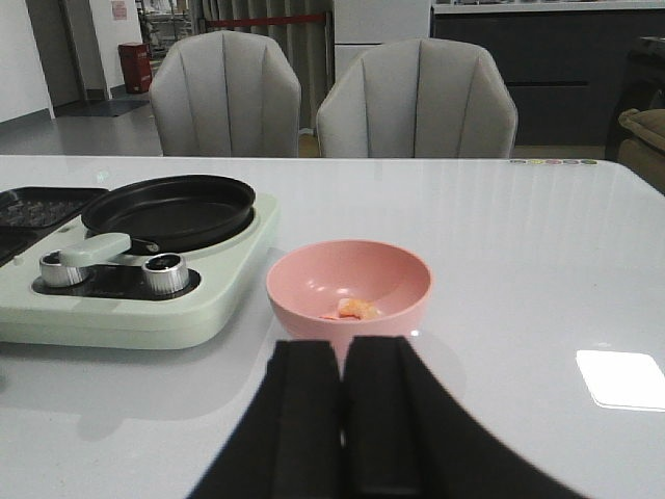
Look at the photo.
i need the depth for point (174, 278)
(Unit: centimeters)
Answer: I'd estimate 38.5 centimeters.
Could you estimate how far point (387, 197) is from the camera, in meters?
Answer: 0.733 meters, roughly.
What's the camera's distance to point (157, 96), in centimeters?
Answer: About 163.6 centimeters from the camera.
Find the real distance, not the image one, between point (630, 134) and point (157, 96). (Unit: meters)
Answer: Best guess: 1.447 meters.
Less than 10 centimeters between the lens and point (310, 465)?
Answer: Yep
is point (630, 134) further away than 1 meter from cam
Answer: Yep
